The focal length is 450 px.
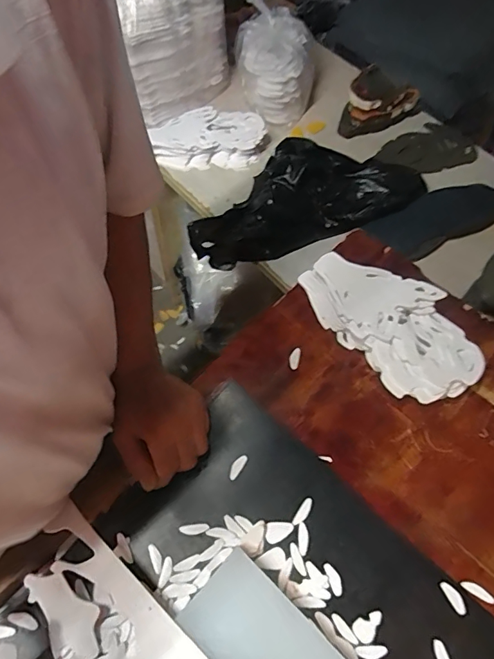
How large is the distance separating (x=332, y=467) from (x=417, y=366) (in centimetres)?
16.0

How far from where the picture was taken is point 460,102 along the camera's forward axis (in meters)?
1.538

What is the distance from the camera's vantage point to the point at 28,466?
334 millimetres

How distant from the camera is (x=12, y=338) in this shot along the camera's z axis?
26.6cm

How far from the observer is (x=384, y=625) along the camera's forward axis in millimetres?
448

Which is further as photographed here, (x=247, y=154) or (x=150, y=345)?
(x=247, y=154)

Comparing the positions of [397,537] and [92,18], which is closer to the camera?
[92,18]

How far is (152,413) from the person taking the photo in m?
0.479

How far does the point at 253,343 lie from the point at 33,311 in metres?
0.350

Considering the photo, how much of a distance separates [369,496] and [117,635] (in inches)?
11.57

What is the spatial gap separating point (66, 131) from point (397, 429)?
469mm

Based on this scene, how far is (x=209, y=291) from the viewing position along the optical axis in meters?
1.255

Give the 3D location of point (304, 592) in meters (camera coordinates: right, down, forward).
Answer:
(0.059, 0.267, 0.461)

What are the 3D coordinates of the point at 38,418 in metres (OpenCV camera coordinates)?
(-0.150, 0.064, 0.326)

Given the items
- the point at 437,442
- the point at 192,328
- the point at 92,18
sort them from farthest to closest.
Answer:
1. the point at 192,328
2. the point at 437,442
3. the point at 92,18

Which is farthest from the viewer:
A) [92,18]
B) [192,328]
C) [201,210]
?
[192,328]

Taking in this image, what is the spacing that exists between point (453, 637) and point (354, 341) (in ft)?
1.083

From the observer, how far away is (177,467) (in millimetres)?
482

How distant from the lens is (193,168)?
3.120 ft

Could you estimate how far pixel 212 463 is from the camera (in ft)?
1.720

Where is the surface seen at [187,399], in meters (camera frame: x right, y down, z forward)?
(-0.066, 0.077, 0.503)

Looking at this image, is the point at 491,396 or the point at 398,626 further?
the point at 491,396

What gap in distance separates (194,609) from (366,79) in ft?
3.413
